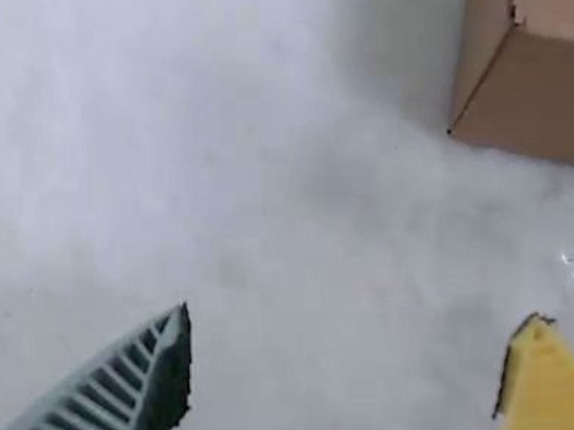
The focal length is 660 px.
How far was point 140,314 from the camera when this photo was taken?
6.91 inches

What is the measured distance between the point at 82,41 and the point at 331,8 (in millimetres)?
78

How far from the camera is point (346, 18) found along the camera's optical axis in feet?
0.67

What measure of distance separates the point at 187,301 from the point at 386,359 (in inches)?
2.17

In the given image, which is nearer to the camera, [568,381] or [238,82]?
[568,381]

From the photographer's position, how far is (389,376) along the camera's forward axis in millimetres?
175

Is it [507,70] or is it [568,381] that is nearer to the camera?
[568,381]

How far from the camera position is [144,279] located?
17.9cm

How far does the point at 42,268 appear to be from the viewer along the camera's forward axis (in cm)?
17.6

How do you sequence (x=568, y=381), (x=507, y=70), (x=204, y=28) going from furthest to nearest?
(x=204, y=28) → (x=507, y=70) → (x=568, y=381)

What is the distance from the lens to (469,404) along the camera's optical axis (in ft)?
0.57

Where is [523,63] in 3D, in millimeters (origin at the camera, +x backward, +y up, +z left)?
(-160, 36, -56)

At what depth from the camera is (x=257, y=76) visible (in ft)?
0.65

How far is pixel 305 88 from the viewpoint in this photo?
198 millimetres

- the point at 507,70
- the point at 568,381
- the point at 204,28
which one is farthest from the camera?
the point at 204,28

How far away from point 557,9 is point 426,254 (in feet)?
0.30

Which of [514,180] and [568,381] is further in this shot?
[514,180]

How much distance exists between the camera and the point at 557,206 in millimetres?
192

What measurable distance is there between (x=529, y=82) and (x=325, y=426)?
0.10 meters

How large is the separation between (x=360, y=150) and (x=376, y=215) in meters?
0.02

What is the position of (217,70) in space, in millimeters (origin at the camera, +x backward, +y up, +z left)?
(-197, 44, 21)

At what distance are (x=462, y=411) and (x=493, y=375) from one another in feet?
0.04

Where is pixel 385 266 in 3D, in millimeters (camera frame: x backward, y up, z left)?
(-184, -14, -27)
